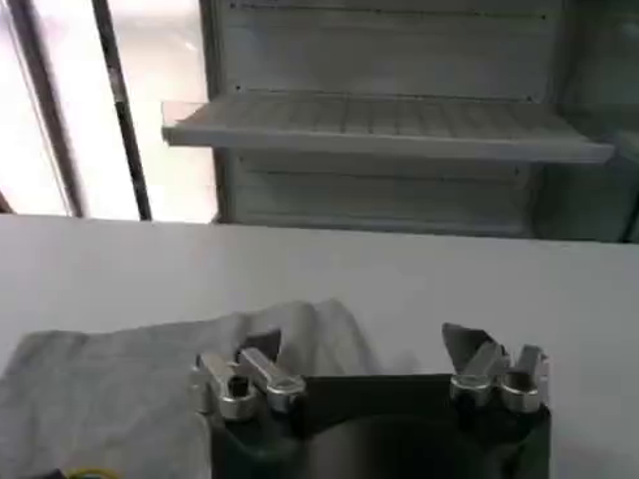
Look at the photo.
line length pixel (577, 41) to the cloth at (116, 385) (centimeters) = 119
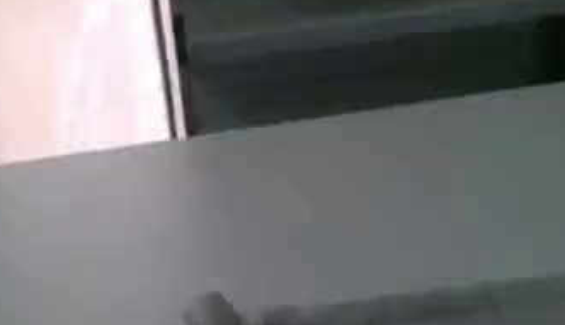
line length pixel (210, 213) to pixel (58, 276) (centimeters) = 8
